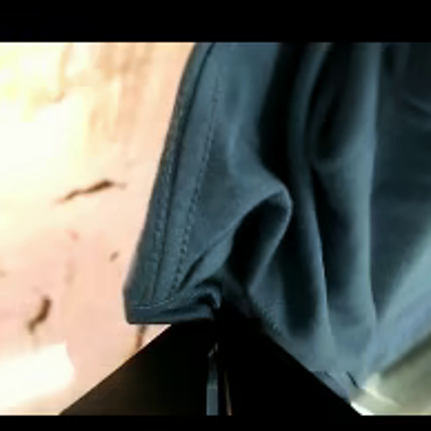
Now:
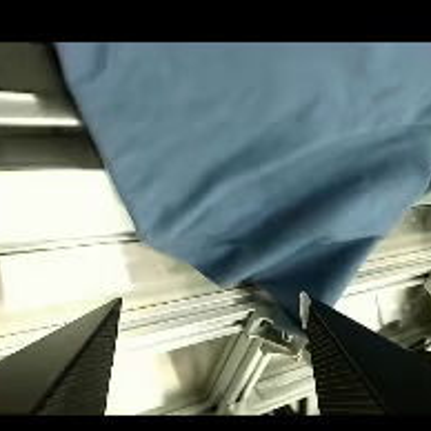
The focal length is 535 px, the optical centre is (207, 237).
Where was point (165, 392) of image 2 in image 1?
out of view
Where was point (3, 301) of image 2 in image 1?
out of view
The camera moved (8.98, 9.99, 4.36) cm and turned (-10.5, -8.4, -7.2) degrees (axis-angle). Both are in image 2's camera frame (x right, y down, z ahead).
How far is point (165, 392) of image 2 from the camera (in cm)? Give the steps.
Same point in image 1: out of view, so can't triangulate
Depth by eye: about 37.3 cm
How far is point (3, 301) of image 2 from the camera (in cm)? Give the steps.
Same point in image 1: out of view, so can't triangulate
Depth by eye: about 24.3 cm
